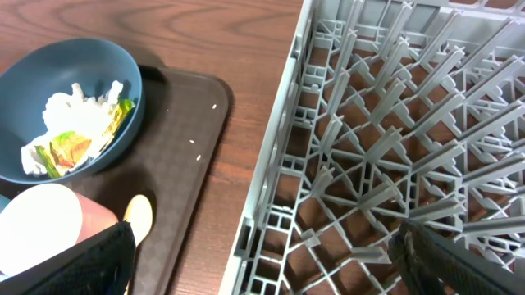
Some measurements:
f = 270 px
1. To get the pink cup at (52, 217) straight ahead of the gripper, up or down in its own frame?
Down
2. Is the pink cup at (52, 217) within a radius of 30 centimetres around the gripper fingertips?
Yes
